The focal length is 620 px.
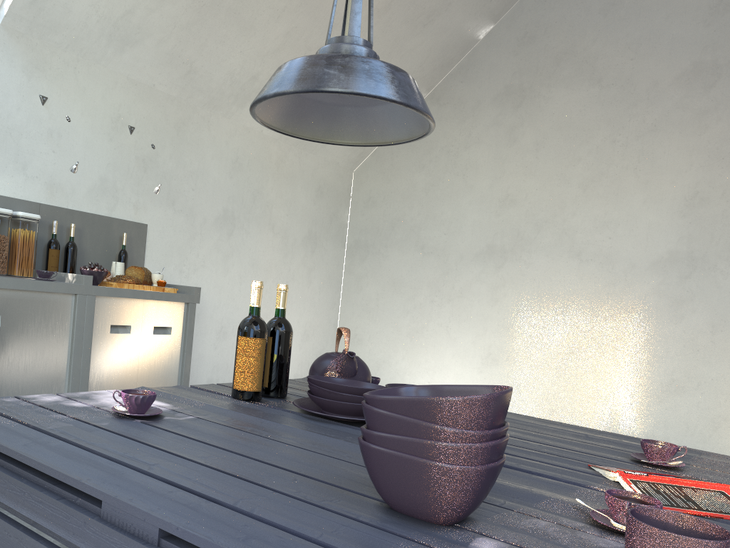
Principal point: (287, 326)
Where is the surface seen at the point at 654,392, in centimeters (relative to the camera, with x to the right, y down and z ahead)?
(258, 46, 440)

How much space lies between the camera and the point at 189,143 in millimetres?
4360

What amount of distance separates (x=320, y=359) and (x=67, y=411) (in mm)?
881

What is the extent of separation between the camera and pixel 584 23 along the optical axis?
474 centimetres

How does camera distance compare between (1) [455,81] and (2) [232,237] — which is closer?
(2) [232,237]

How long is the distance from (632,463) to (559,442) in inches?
8.3

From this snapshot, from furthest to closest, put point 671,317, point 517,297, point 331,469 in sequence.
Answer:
point 517,297 > point 671,317 > point 331,469

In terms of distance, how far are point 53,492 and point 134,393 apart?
493 millimetres

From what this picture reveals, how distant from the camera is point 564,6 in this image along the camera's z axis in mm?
4828

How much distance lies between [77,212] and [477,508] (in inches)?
129

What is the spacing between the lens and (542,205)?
4.90 meters

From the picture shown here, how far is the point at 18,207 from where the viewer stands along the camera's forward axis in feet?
11.3

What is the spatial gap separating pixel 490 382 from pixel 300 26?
10.1 ft

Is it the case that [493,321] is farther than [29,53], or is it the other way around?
[493,321]

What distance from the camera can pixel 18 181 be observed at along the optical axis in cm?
343

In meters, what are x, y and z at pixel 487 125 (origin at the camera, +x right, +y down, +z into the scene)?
(1.68, -1.68, 5.19)

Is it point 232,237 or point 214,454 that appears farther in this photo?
point 232,237

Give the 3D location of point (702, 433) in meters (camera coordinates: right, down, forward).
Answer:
(2.80, 0.72, 4.22)

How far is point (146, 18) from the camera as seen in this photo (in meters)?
3.63

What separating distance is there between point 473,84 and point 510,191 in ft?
3.28

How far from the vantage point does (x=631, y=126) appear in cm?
452

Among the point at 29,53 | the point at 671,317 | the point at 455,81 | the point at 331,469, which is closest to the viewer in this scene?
the point at 331,469

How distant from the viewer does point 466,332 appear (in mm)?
5261
